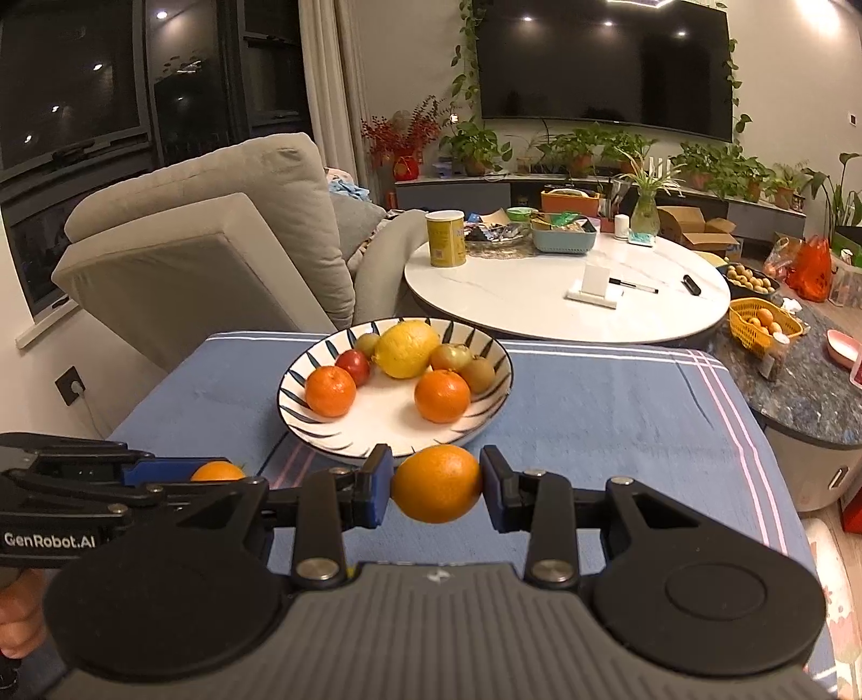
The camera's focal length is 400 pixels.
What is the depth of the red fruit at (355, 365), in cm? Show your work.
Actual size: about 3.0 cm
Opposite edges: (342, 353), (368, 378)
Apparent size = sqrt((368 - 342)^2 + (378 - 353)^2) = 36 px
Depth = focal length * actual size / apparent size = 400 * 3.0 / 36 = 33.3 cm
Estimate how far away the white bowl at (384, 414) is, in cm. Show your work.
Actual size: about 17.5 cm
Opposite edges: (280, 412), (511, 365)
Apparent size = sqrt((511 - 280)^2 + (412 - 365)^2) = 236 px
Depth = focal length * actual size / apparent size = 400 * 17.5 / 236 = 29.7 cm
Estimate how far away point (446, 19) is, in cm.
178.3
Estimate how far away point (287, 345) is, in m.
0.416
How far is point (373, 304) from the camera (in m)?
0.784
